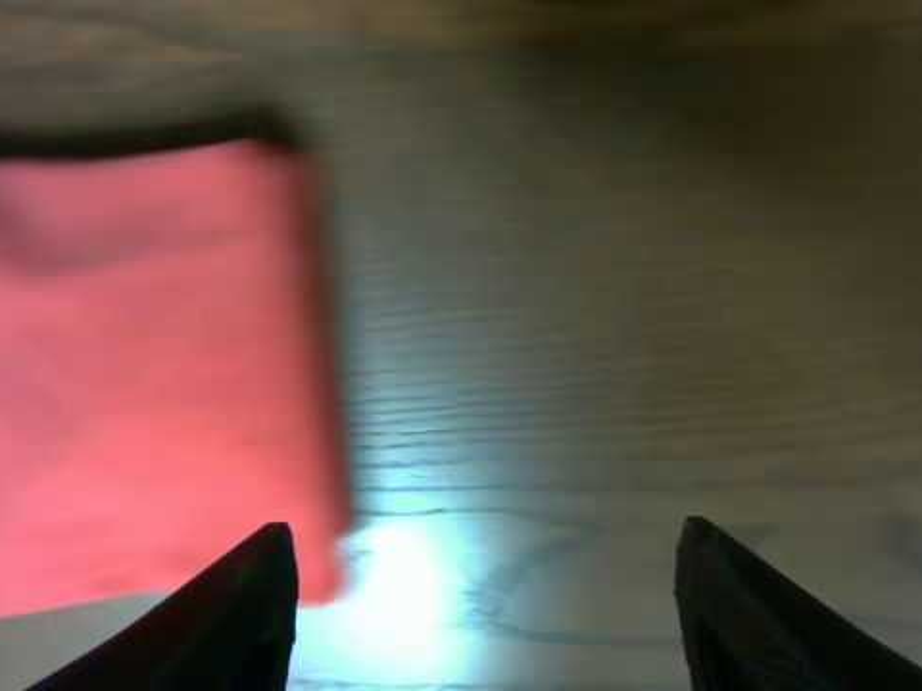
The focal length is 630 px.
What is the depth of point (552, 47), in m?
0.209
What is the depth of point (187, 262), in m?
0.218
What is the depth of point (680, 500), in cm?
24.4
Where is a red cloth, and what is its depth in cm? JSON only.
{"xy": [106, 405], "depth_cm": 22.6}
